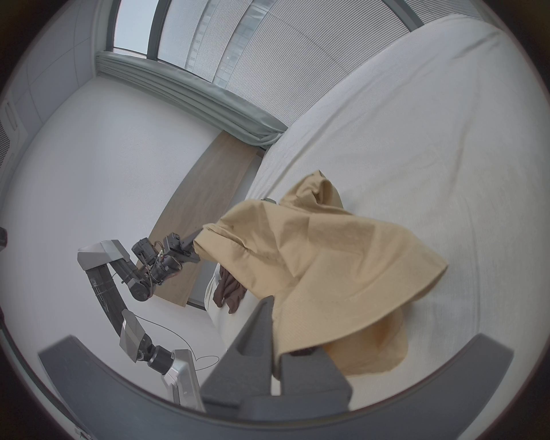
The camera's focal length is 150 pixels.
[request] For this image, determine the depth of pixel (156, 309). (in inches)
[reply] 26.5 in
[request] Report the depth value at pixel (373, 129). (in inches)
[reply] 11.2 in
[request] What distance separates pixel (392, 176) from the camera (inches)?
[reply] 8.1 in
[request] What is the Euclidean distance between pixel (373, 129) and pixel (345, 152) (inches)?
[reply] 3.7 in
[request] Which object lies further away from the lens, pixel (357, 134) or pixel (231, 322)?
[reply] Pixel (231, 322)
[request] Is pixel (345, 152) or pixel (161, 125) the nearer one?
[reply] Pixel (345, 152)
